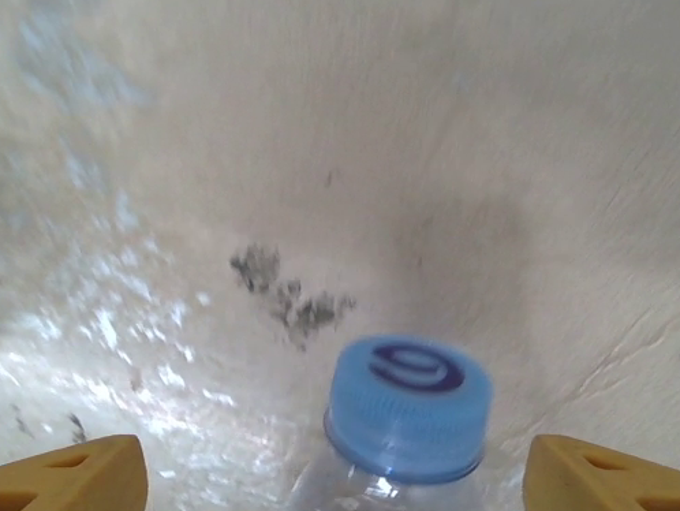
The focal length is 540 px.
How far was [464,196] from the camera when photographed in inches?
4.86

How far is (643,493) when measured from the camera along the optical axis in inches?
2.77

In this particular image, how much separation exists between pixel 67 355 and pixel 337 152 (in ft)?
0.296

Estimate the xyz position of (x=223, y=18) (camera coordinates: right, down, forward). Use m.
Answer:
(-0.025, -0.051, 0.117)

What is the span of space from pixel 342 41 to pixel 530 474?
3.67 inches

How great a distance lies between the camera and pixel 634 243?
124mm

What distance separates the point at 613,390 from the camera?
5.26 inches

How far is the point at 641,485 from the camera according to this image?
7.2 cm

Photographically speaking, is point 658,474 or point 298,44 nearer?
point 658,474

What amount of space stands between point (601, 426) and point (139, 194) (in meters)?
0.129

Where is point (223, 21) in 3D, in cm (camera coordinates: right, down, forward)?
(-2.5, -5.1, 11.7)

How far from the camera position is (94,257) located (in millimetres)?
134

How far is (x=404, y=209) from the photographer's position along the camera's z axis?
125 millimetres

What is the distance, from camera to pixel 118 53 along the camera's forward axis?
12.0cm

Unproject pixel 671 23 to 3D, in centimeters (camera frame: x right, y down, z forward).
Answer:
(6.8, -4.7, 11.1)

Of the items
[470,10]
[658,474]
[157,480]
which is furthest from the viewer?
[157,480]

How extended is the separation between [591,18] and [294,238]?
7.9cm

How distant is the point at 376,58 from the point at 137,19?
0.175 ft

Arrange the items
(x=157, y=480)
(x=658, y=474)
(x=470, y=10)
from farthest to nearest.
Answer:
(x=157, y=480)
(x=470, y=10)
(x=658, y=474)

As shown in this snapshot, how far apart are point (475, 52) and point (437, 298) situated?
5.6cm

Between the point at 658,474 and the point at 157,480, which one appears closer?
the point at 658,474

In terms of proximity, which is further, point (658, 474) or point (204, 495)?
point (204, 495)

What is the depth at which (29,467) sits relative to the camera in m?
0.076
